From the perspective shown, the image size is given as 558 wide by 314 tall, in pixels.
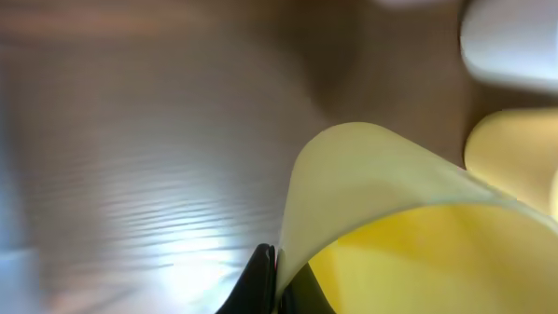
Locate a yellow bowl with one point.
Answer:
[427, 243]

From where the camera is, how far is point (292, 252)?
0.082 m

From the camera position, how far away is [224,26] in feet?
0.638

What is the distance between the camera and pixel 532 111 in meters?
0.200

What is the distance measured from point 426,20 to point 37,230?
1.021 ft

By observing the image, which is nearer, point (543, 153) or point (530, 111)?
point (543, 153)

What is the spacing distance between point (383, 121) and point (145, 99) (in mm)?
166

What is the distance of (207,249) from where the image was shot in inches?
9.07

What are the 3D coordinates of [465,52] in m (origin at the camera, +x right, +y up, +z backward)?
(0.130, 0.073, -0.211)

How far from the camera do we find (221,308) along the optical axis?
0.063 m

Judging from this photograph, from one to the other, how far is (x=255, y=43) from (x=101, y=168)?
0.447 feet

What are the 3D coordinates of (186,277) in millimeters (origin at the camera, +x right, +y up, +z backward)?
(-73, -94, -234)

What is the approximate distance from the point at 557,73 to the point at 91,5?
0.262 metres

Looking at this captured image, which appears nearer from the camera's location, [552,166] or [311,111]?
[552,166]

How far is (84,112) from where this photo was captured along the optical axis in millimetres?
198

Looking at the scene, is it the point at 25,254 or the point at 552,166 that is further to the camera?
the point at 25,254

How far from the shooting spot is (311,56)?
8.03 inches

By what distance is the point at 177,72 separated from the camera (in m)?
0.198
